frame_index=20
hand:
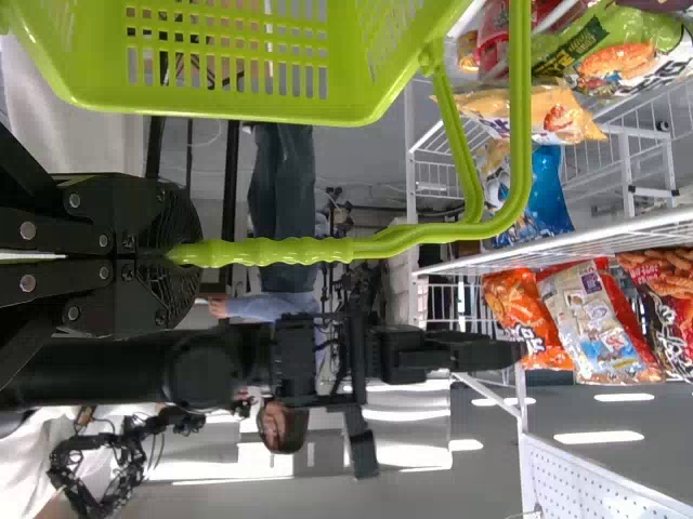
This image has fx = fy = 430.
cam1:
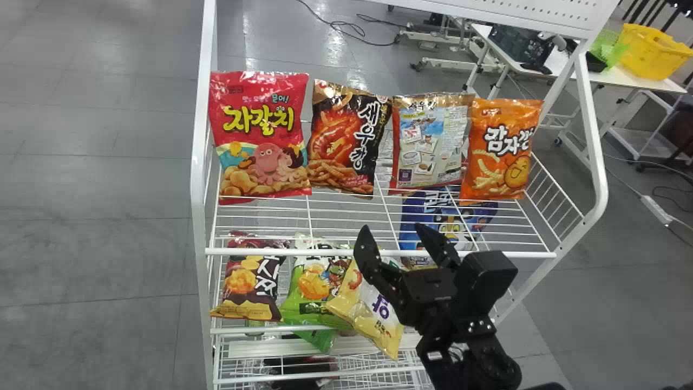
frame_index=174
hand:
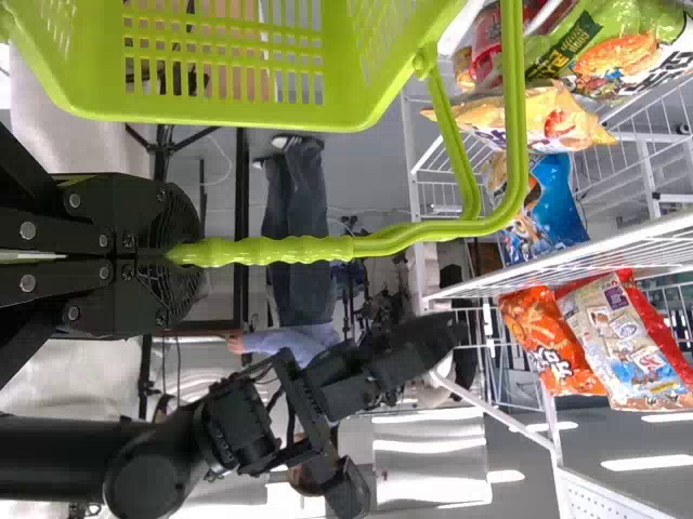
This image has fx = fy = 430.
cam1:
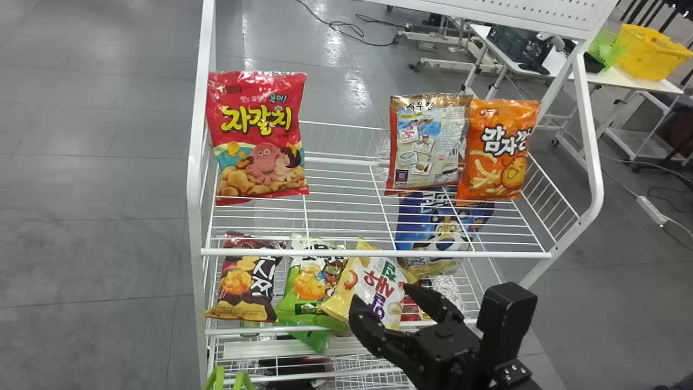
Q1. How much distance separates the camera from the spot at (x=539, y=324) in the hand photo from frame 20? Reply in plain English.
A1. The depth of the spot at (x=539, y=324) in the hand photo from frame 20 is 79.3 cm.

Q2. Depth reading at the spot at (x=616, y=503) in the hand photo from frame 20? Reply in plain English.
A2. The spot at (x=616, y=503) in the hand photo from frame 20 is at a depth of 68.0 cm.

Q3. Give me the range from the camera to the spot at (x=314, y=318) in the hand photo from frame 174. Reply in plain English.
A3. The photo places the spot at (x=314, y=318) in the hand photo from frame 174 at a depth of 174.5 cm.

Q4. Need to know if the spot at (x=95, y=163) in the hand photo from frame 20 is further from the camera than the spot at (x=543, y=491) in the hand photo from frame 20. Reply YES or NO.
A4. YES

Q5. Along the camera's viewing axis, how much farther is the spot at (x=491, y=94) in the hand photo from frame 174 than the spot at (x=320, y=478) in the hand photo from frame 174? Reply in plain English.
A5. The spot at (x=491, y=94) in the hand photo from frame 174 is more remote from the camera than the spot at (x=320, y=478) in the hand photo from frame 174 by 11.8 cm.

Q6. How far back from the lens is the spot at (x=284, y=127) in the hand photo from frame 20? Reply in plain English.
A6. The spot at (x=284, y=127) in the hand photo from frame 20 lies at roughly 199.4 cm from the camera.

